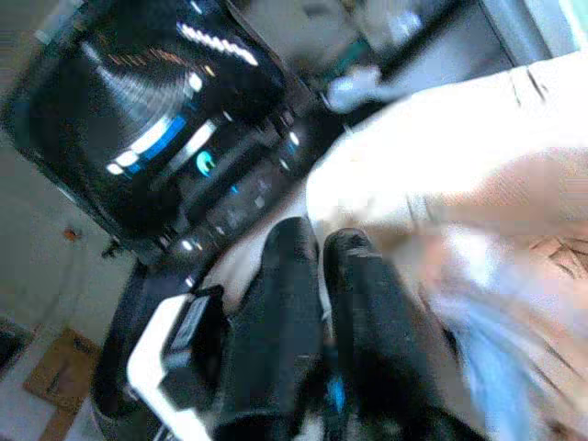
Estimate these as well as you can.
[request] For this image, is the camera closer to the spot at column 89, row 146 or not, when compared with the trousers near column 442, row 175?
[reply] No.
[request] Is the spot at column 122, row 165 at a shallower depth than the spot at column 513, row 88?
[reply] No.
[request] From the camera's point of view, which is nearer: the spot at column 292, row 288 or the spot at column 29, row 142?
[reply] spot at column 292, row 288
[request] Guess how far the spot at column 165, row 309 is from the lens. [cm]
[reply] 16.3
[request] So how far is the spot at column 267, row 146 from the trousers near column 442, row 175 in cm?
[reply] 58.4
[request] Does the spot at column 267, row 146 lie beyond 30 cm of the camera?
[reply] Yes.
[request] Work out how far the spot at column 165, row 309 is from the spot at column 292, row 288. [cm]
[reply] 11.6
